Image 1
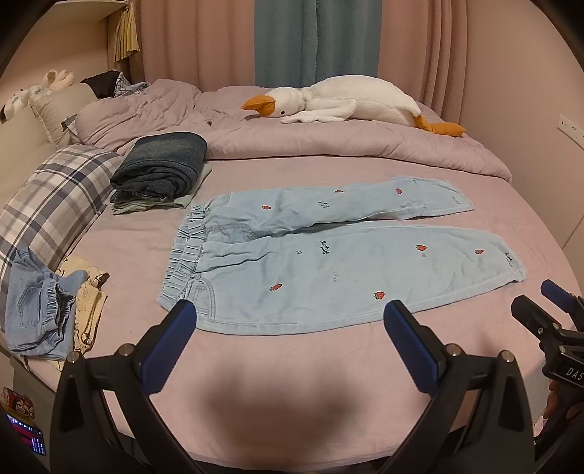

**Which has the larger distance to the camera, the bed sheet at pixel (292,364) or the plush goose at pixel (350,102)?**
plush goose

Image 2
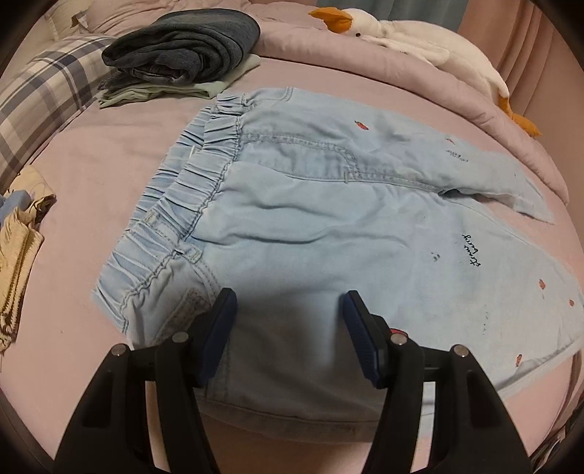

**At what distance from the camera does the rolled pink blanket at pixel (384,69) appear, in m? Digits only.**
0.352

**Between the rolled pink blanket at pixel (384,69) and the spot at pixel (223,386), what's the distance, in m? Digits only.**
0.566

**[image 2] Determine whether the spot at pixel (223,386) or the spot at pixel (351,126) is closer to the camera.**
spot at pixel (223,386)

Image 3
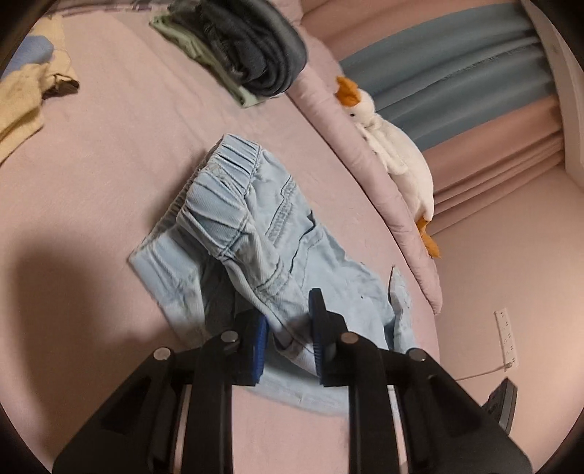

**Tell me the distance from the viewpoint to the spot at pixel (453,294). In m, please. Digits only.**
1.204

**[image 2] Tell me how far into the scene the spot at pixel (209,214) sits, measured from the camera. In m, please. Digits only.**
0.131

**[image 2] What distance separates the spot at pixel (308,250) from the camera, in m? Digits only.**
0.130

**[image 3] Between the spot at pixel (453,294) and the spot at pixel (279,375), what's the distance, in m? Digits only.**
1.564

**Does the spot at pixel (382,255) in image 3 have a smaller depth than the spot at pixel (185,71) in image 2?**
no

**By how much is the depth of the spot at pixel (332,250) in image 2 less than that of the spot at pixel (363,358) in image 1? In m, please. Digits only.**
0.107

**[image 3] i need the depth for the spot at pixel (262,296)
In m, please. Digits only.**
0.104

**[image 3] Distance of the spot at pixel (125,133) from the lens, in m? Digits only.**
0.124

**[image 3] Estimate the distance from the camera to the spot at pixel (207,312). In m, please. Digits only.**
0.131

